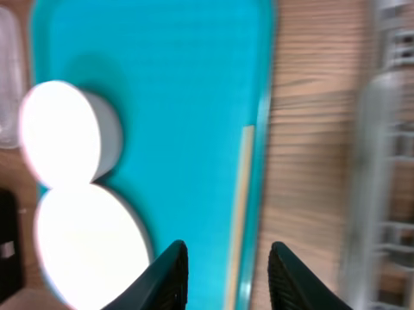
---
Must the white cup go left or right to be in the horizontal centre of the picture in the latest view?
right
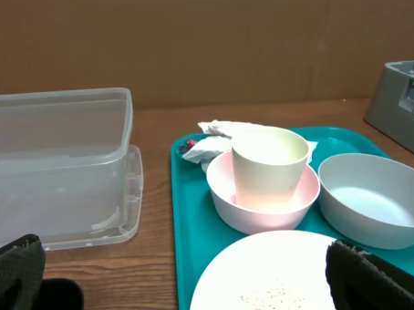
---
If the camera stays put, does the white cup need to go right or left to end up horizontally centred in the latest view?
left
